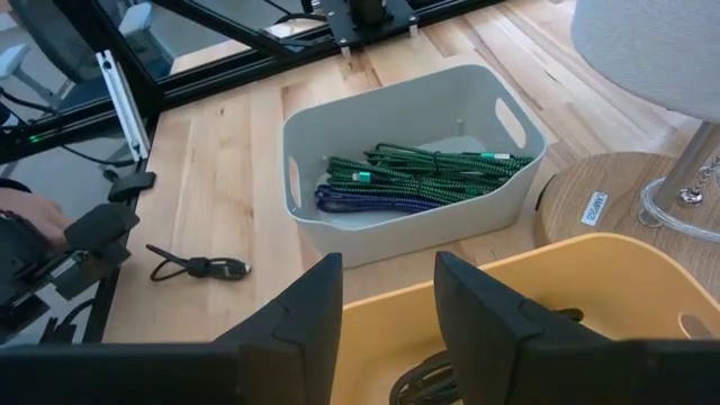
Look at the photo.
If this photo were flipped vertically, which side would the lamp shade be on, right or left?
Answer:
right
Tapping the yellow bin at (x=601, y=273) on its left edge sends it which way, away from the centre or toward the centre of the image?
Answer:
away from the centre
If this photo were rotated 180 degrees, which side would the yellow bin at (x=601, y=273) be on, left or right?
Answer:
left
